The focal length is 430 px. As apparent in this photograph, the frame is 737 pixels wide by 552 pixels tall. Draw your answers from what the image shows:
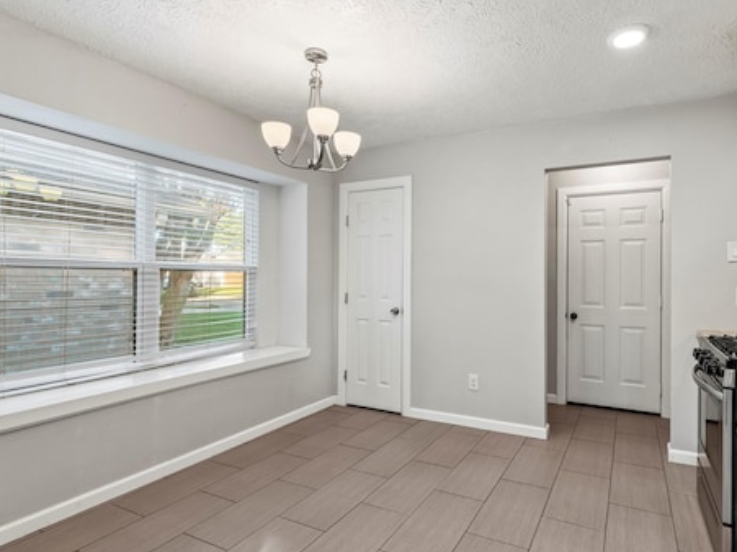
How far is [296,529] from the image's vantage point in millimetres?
2151

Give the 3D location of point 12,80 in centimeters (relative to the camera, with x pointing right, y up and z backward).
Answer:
(-162, 90, -222)

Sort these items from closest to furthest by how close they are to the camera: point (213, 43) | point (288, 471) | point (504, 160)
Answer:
point (213, 43) < point (288, 471) < point (504, 160)

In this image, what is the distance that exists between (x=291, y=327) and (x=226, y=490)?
1591mm

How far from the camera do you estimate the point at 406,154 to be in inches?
149

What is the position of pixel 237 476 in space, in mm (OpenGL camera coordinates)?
(-794, -1257, -2781)

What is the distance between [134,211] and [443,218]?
7.36 feet

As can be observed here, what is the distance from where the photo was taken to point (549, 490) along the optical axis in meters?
2.36

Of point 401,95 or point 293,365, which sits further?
point 293,365

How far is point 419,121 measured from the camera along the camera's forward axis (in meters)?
3.28

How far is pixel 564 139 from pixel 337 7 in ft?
6.48

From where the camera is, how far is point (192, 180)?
11.1 ft

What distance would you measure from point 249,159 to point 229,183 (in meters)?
0.37

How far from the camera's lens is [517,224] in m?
3.24

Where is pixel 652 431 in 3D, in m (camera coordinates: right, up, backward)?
(2.31, -1.27, -3.15)

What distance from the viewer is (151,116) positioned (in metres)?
2.73

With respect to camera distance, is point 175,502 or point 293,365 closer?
point 175,502

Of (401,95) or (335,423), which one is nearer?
(401,95)

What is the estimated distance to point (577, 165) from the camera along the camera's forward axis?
3.01 m

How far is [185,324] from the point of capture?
3385mm

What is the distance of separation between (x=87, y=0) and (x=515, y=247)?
2.83 meters

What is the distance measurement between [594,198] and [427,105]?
6.43 ft

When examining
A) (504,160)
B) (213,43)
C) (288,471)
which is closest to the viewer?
(213,43)
